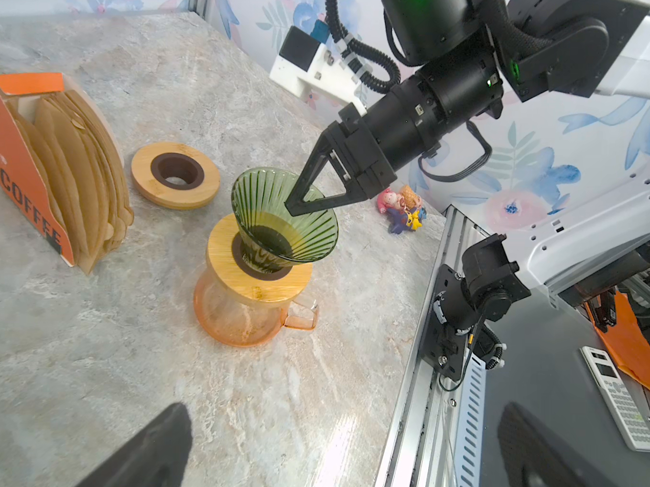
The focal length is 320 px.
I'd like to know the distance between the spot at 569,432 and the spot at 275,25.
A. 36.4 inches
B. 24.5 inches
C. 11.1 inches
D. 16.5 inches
A. 36.4 inches
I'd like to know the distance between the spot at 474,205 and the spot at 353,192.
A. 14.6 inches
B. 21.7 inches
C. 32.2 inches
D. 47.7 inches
B. 21.7 inches
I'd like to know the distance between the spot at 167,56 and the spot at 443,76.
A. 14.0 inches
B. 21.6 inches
B. 21.6 inches
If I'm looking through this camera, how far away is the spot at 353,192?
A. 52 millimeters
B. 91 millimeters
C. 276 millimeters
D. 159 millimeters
C. 276 millimeters
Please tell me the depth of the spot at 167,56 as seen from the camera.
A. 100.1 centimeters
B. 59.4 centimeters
B. 59.4 centimeters
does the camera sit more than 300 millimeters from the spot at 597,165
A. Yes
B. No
A. Yes
